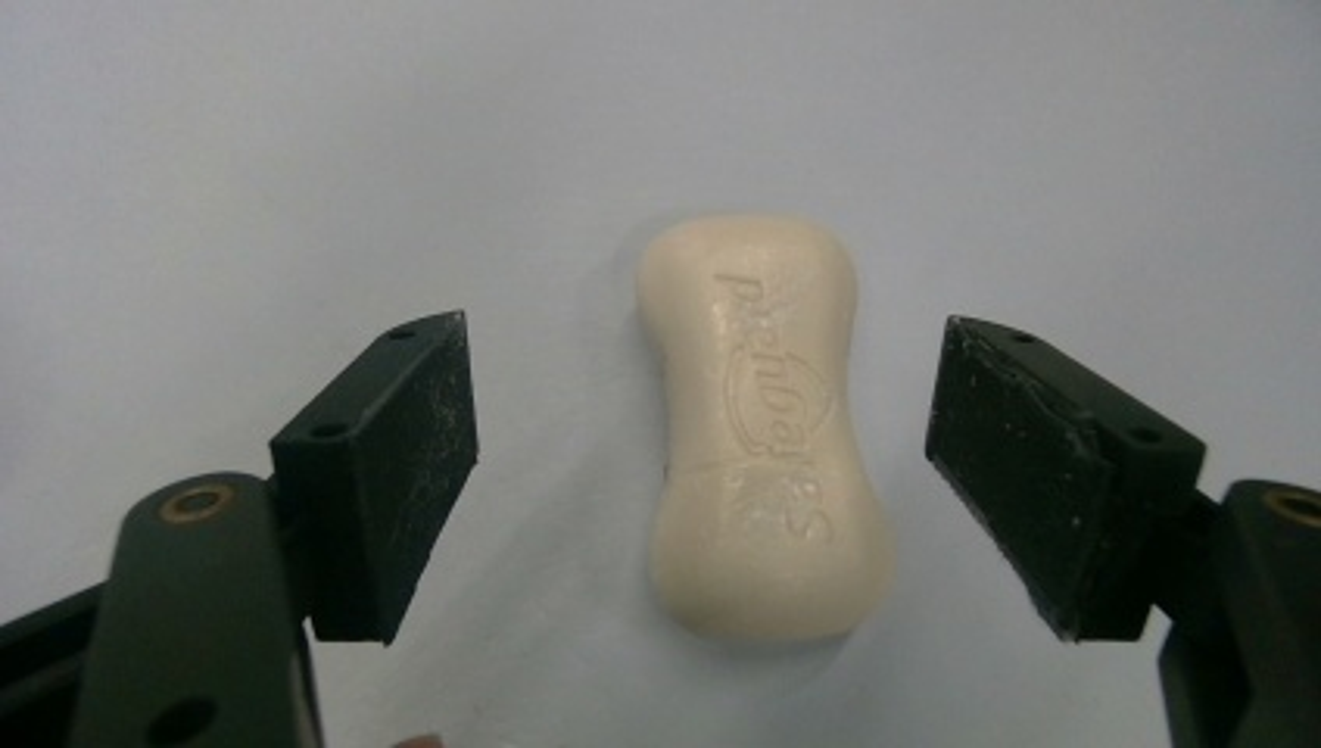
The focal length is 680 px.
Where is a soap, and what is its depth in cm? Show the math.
Location: (774, 546)
Opposite edges: (756, 218), (776, 641)
Size in the image = sqrt((776 - 756)^2 + (641 - 218)^2) = 423 px
Physical size ≈ 9.0 cm
Depth = focal length * physical size / size in the image = 680 * 9.0 / 423 = 14.5 cm
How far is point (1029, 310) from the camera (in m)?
0.183
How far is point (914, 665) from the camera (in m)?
0.156
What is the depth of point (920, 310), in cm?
18.1
